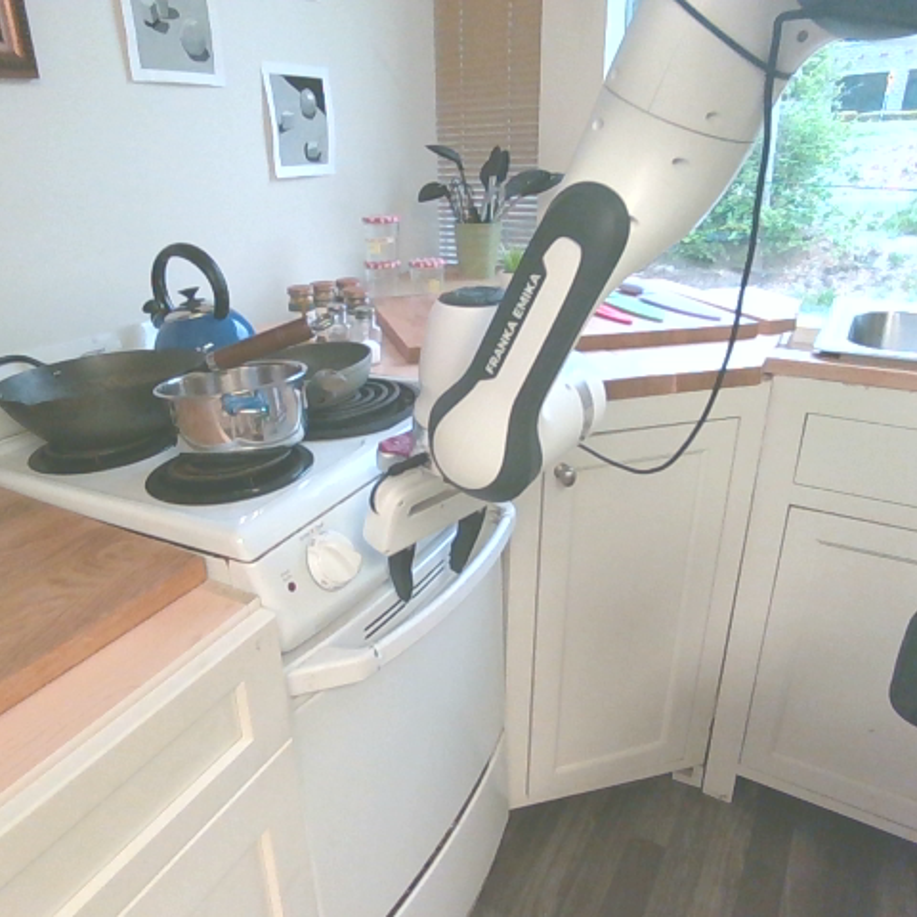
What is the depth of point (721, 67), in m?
0.462
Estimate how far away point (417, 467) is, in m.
0.743
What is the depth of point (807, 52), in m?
0.460
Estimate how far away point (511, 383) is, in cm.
56.7
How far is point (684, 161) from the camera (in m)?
0.496
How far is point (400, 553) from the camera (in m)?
0.795
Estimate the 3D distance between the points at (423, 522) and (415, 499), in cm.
3.8
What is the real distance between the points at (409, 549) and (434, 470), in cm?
9.8
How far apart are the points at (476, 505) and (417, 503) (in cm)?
9.9
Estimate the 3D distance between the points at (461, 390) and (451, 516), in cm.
23.5
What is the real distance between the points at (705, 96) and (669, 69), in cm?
2.8
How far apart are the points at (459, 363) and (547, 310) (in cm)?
15.2
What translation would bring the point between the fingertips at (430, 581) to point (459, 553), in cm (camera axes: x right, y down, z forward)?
3.4, -3.2, 0.8
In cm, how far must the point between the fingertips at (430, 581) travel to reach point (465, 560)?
4.8
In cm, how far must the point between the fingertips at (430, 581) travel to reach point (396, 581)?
5.7
